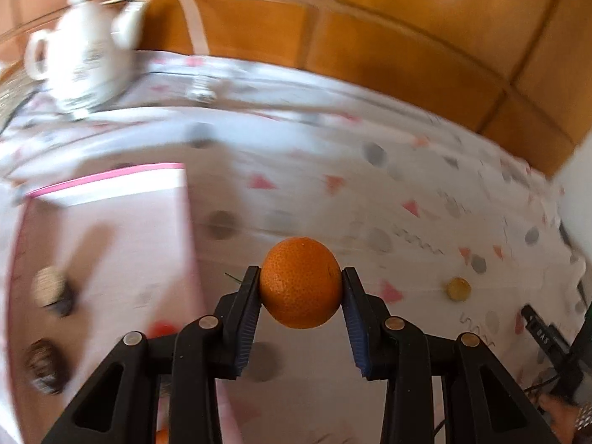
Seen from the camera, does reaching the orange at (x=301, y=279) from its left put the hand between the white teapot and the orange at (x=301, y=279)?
yes

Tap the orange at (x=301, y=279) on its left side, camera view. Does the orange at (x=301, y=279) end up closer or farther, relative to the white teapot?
farther

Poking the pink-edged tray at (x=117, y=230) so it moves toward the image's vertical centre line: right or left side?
left

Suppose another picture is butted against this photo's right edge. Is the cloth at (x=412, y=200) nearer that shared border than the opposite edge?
yes

